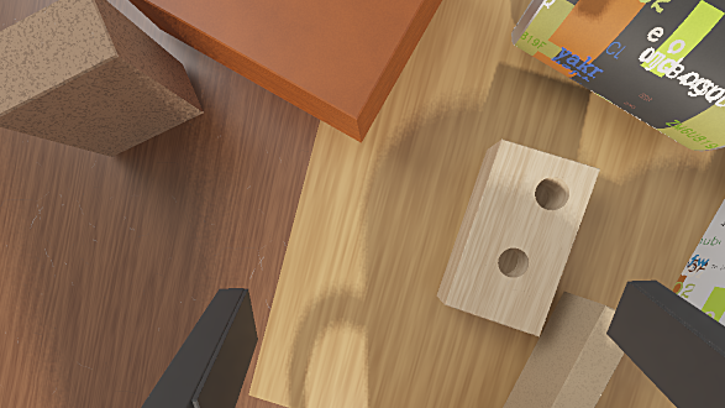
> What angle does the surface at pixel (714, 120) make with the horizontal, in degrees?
67
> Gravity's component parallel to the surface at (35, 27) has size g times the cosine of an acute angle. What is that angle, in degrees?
90
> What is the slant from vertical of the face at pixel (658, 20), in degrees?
59
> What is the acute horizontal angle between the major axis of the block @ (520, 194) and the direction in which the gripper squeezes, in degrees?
71
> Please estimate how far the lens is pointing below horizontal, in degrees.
85
